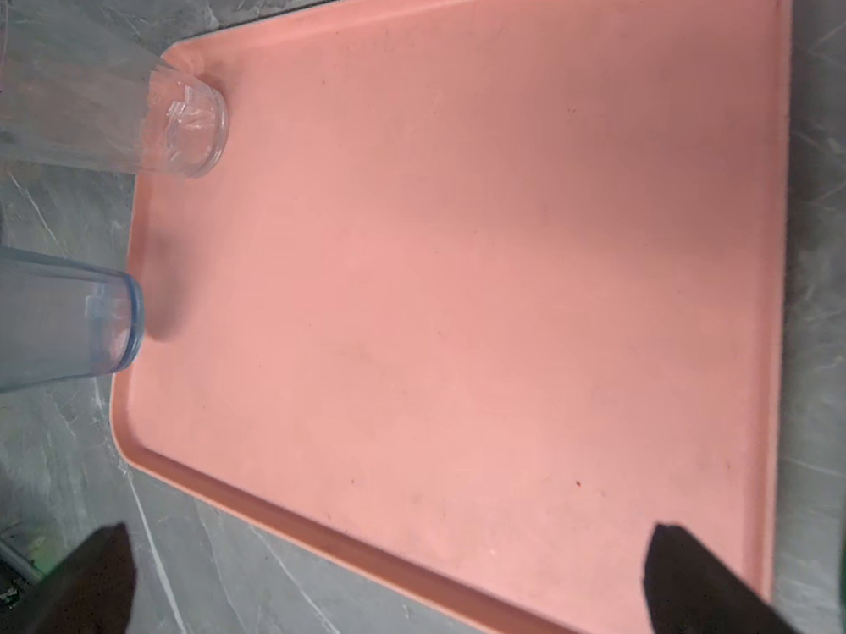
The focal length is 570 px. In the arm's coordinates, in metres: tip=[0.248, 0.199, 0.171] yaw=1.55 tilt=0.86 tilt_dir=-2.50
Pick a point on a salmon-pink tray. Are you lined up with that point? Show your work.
Salmon-pink tray: at (462, 277)
Where the gripper would land if lowered vertically: (614, 437)
Error right in the picture ≈ -0.062 m
Error up in the picture ≈ 0.063 m
Picture right, in the arm's axes = (cos(yaw), sin(yaw)) = (cos(1.55), sin(1.55)) = (0.021, 1.000)
Picture up, in the arm's axes = (-sin(yaw), cos(yaw)) = (-1.000, 0.021)
Move = error right × picture right + error up × picture up = -0.062 × (0.021, 1.000) + 0.063 × (-1.000, 0.021) = (-0.064, -0.061) m
Target = tip + move = (0.248, 0.199) + (-0.064, -0.061) = (0.184, 0.138) m
Length of the move = √((-0.064)² + (-0.061)²) = 0.088 m
Lined up (within 0.02 m)? 0.088 ≥ 0.02, so no
